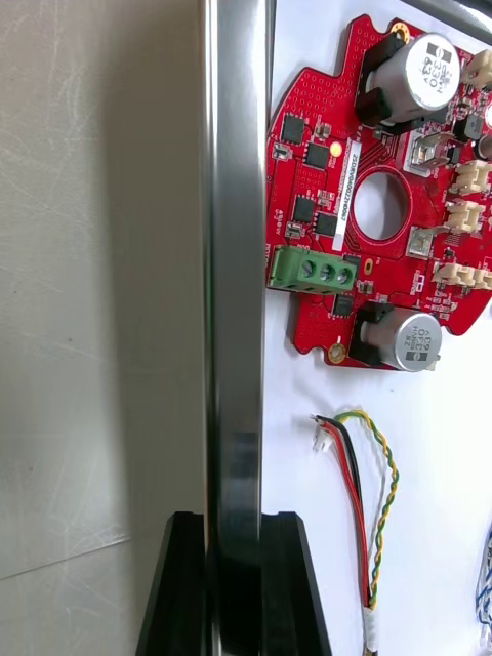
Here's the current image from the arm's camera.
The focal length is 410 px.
(1) Estimate how far from the lens the round red circuit board at (x=379, y=195) is. In centimeters, please. A rough figure will do. Say it as you would aloud.
Solution: thirteen centimetres
(2) Depth order question: does pixel (x=295, y=87) come after pixel (x=414, y=231) going away from the camera?
Solution: no
(3) Camera distance of pixel (x=113, y=183), in centimeters? A rough figure will do. Say it as you would aloud.
Solution: ten centimetres
(4) Please give distance of the round red circuit board at (x=379, y=195) from pixel (x=301, y=355). In centimeters, please. A rough figure will do. Say it as you would aloud.
Solution: six centimetres
(5) How far back from the lens is pixel (x=303, y=381), in centimeters? A rough figure will do. Say it as you would aloud.
Solution: fourteen centimetres
(6) What depth would a depth sensor at the camera report for pixel (x=402, y=426), in centimeters? A rough figure will do. Say it as you would aloud.
Solution: sixteen centimetres
